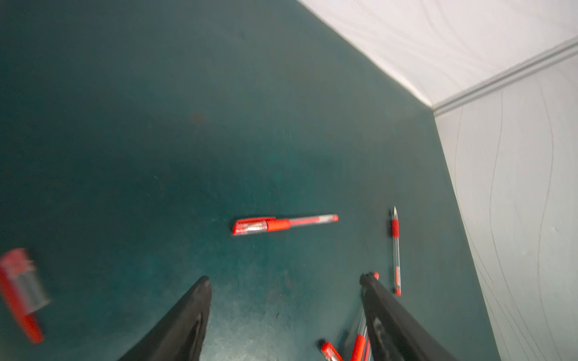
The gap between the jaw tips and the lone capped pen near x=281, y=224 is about 13 cm.
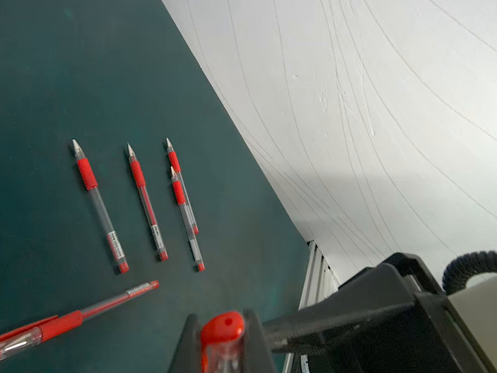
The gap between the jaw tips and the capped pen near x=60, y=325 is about 17 cm.
